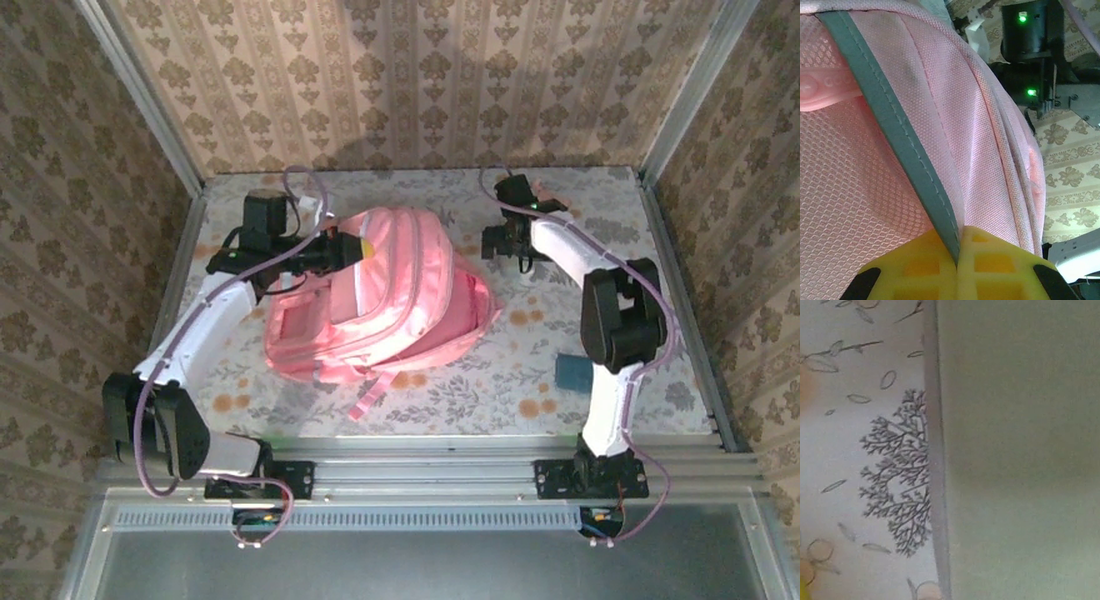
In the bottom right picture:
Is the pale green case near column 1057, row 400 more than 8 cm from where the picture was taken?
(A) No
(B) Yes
B
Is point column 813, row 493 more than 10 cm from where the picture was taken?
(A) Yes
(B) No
A
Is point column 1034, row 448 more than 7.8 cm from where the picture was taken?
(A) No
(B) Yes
B
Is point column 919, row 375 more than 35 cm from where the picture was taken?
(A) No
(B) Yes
A
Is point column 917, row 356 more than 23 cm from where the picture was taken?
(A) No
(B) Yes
A
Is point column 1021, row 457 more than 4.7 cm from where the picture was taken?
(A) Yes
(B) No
A
